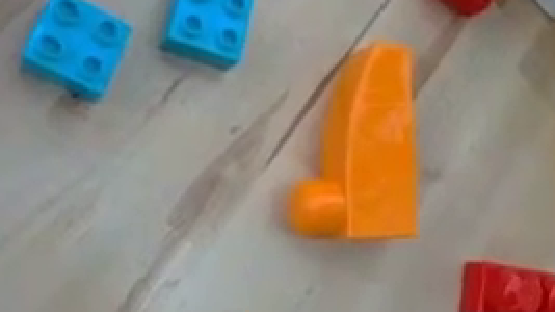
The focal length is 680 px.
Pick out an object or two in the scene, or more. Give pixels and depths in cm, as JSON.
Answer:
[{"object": "orange wedge", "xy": [373, 146], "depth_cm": 31.7}, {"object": "red block", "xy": [520, 294], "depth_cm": 33.4}]

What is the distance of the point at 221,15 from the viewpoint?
30.9 centimetres

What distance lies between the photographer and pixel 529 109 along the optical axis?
0.40 meters

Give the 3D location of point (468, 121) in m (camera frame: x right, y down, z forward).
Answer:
(0.110, -0.020, 0.379)

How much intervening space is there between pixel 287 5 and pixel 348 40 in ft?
0.12

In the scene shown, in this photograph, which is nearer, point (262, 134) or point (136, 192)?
point (136, 192)

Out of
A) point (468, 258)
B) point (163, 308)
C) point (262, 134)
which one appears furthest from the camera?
point (468, 258)

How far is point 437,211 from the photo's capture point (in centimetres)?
36.4

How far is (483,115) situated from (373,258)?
111mm

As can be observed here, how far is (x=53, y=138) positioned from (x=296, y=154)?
108 millimetres

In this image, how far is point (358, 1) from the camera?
14.18 inches

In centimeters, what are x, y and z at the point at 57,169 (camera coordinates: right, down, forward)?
(-8.9, 0.7, 29.7)

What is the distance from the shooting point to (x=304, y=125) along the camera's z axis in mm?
341

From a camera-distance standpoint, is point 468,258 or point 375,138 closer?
point 375,138

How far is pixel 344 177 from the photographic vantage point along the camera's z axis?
0.31m

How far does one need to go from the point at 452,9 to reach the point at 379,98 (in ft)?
0.32

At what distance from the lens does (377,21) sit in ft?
1.19

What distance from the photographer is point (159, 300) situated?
0.999 feet
